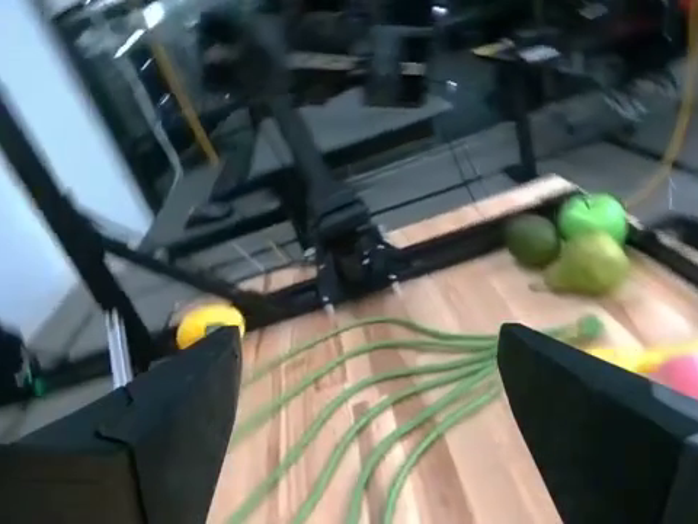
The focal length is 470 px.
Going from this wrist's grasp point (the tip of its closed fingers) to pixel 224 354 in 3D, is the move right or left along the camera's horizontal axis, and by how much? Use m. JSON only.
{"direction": "left", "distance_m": 0.030}

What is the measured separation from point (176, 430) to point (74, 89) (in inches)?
148.30

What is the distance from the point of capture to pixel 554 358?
85mm

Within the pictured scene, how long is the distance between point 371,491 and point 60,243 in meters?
0.527

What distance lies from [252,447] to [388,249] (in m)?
0.378

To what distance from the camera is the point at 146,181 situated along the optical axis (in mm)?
3633

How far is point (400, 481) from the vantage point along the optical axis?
1.435 ft

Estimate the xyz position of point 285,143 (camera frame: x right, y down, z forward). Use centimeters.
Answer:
(-9.6, -17.8, 70.1)

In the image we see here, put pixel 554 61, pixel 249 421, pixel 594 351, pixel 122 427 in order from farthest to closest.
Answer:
pixel 554 61 → pixel 249 421 → pixel 594 351 → pixel 122 427

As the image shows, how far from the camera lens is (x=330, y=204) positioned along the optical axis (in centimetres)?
67.6

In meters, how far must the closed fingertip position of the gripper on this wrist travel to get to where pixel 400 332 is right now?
0.528

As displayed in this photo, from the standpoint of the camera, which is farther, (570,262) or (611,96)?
(611,96)

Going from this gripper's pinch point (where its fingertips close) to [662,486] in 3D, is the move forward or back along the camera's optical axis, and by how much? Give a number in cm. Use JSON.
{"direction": "back", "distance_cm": 4.8}

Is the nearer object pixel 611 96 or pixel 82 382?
pixel 82 382

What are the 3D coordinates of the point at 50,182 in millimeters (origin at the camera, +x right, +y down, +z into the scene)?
(-398, -105, 604)

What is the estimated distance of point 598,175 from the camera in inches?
108.24

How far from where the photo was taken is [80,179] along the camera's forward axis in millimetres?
3063

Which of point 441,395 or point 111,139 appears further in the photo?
point 111,139

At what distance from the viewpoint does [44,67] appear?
2.909 m

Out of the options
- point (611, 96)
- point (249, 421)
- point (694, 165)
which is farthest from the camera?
point (611, 96)

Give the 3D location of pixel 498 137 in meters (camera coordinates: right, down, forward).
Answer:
(1.110, -0.931, 3.550)

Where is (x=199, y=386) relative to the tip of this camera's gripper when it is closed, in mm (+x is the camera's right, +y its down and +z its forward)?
(-31, 2, -32)

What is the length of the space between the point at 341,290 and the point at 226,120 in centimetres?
312.3

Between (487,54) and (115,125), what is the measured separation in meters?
2.646

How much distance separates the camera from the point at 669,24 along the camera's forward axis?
7.180 feet

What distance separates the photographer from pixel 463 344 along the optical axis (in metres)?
0.568

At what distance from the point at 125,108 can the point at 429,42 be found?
3.602m
